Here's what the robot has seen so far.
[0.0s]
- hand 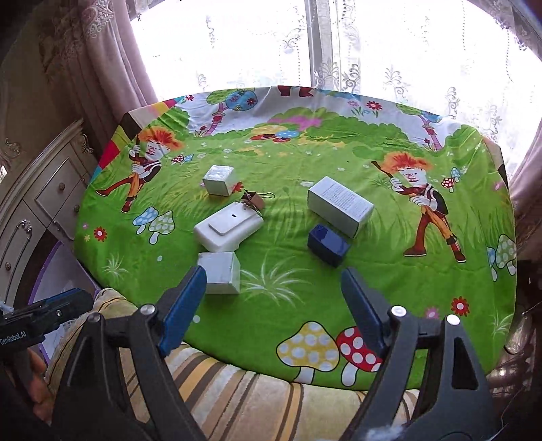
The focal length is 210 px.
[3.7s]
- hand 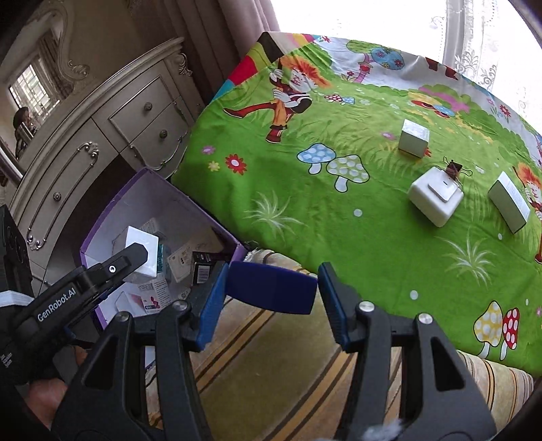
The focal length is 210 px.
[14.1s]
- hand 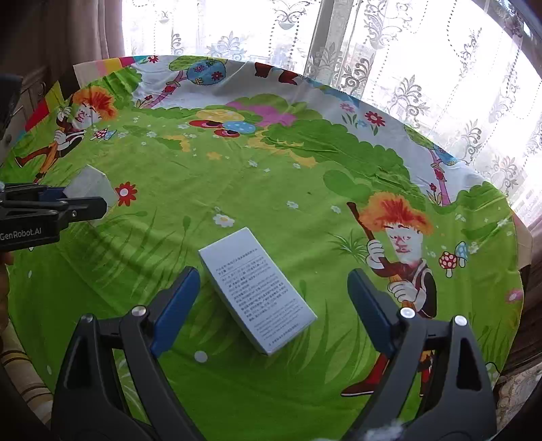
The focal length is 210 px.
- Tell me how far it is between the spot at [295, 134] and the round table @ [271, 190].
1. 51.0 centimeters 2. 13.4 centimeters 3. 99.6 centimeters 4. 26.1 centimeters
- 2. 13.4 centimeters
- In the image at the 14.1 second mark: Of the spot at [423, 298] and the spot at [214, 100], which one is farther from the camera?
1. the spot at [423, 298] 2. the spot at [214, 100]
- 2. the spot at [214, 100]
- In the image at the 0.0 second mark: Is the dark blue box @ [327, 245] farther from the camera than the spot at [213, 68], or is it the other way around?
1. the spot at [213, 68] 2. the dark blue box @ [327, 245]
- 1. the spot at [213, 68]
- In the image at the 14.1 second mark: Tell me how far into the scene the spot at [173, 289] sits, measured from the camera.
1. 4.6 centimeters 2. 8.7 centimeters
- 2. 8.7 centimeters
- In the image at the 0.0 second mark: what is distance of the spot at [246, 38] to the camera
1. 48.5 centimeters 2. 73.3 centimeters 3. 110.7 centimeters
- 1. 48.5 centimeters
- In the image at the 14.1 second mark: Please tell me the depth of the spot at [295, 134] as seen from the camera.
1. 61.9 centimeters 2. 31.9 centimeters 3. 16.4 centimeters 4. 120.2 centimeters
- 2. 31.9 centimeters
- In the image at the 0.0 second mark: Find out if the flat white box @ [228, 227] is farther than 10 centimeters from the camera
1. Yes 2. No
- 1. Yes
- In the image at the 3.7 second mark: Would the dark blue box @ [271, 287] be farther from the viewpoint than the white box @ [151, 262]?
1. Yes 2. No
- 2. No
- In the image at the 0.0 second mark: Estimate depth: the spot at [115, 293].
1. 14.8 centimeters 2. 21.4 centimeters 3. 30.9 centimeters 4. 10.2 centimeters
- 2. 21.4 centimeters
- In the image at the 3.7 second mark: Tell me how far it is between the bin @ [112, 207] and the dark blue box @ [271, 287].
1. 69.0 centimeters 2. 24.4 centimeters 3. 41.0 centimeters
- 3. 41.0 centimeters
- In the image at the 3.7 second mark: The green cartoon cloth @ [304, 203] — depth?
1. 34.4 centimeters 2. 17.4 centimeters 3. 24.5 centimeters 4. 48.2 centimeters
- 3. 24.5 centimeters
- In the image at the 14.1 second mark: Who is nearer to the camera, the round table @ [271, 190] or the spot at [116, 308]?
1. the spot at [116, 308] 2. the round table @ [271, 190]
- 1. the spot at [116, 308]
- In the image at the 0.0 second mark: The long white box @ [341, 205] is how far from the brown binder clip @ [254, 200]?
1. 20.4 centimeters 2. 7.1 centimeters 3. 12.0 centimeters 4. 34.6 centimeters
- 3. 12.0 centimeters
